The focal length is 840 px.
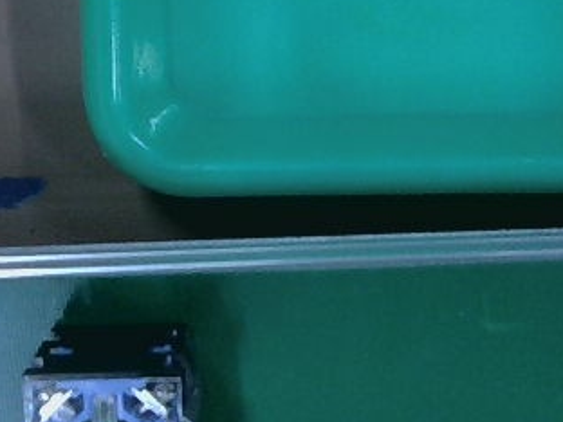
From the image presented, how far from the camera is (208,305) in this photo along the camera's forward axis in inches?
7.91

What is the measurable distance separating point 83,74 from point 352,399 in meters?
0.114

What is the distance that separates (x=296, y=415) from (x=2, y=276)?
0.078 meters

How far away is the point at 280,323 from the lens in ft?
0.665

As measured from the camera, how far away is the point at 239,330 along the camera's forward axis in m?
0.202

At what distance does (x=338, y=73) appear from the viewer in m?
0.255

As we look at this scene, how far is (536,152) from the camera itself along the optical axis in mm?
241

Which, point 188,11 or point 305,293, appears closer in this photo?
point 305,293

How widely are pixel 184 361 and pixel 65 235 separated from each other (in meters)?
0.086

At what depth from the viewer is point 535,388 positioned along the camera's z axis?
21.0 cm

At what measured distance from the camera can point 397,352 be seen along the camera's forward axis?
206mm

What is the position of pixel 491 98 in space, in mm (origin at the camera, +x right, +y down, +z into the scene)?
(64, -35, 258)

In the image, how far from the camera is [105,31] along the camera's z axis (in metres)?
0.229

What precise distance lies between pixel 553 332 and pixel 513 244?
2.4 cm

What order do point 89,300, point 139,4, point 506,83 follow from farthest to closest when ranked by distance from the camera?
1. point 506,83
2. point 139,4
3. point 89,300

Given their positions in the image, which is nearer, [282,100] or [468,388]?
[468,388]

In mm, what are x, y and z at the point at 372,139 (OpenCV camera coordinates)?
(27, -21, 246)

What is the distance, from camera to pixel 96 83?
0.758ft

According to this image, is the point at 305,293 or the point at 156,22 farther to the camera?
the point at 156,22

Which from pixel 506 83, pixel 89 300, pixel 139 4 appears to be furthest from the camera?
pixel 506 83

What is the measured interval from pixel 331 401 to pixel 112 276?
2.41 inches

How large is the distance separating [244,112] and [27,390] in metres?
0.107

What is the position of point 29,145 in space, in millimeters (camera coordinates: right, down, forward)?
(-78, -20, 257)
